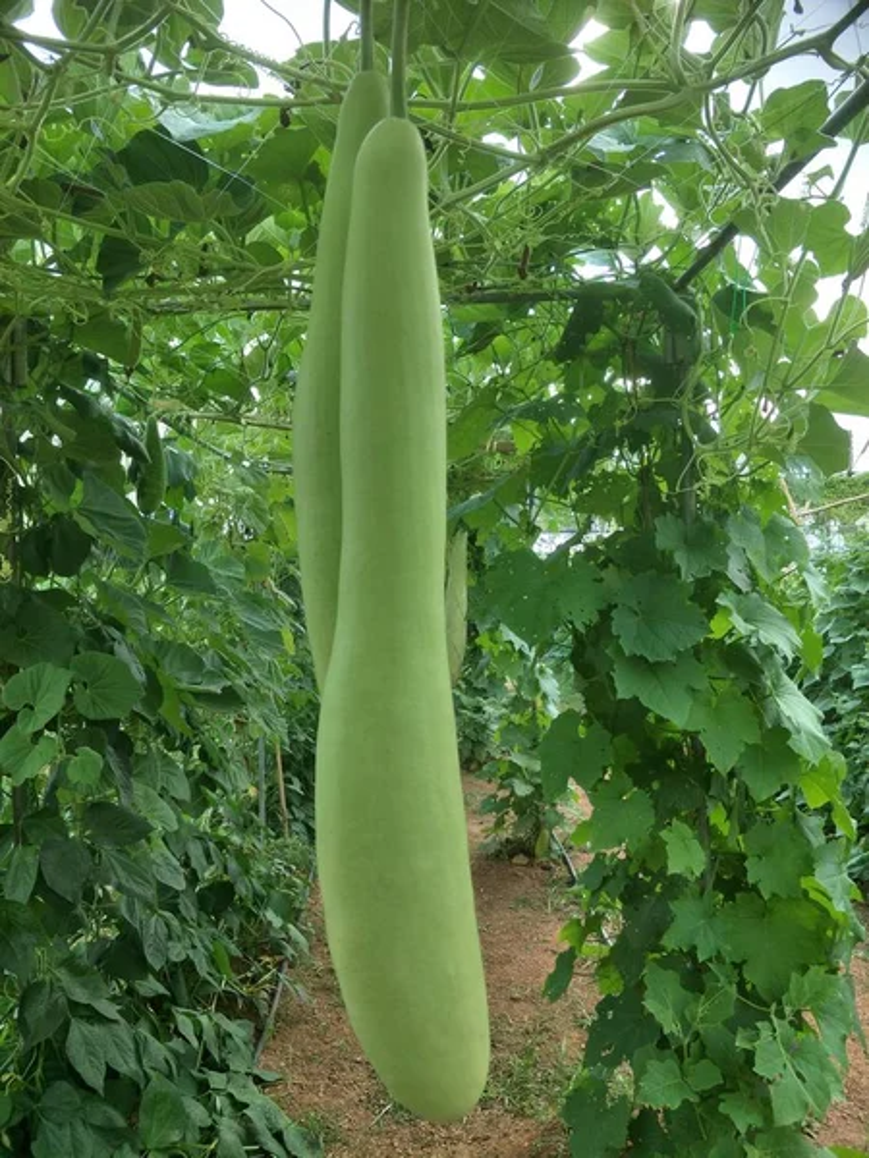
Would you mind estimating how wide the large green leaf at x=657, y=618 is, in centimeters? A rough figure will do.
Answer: 14 centimeters
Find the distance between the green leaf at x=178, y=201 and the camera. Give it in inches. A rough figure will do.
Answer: 66 inches
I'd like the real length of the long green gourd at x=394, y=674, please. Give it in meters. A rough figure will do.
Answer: 0.59 meters
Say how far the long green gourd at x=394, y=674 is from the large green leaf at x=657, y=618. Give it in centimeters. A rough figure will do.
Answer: 145 centimeters
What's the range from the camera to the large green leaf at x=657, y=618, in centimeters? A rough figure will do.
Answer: 232 centimeters
